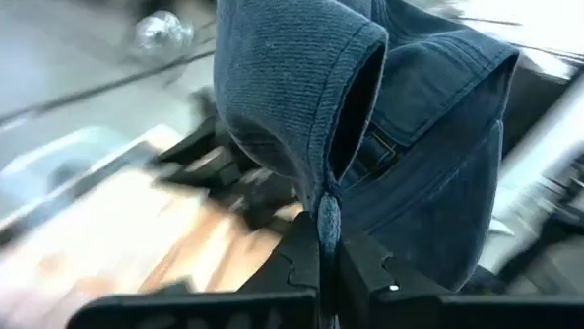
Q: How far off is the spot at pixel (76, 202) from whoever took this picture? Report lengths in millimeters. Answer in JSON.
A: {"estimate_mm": 637}
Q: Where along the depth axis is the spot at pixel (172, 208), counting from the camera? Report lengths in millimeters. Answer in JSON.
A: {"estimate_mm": 743}
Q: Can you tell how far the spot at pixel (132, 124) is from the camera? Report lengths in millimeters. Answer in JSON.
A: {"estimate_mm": 2343}
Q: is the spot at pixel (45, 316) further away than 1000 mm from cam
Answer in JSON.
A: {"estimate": false}
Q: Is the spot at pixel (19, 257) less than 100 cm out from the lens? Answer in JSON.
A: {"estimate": true}
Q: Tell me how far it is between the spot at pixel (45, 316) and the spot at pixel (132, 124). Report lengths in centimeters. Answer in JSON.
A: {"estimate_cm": 210.8}
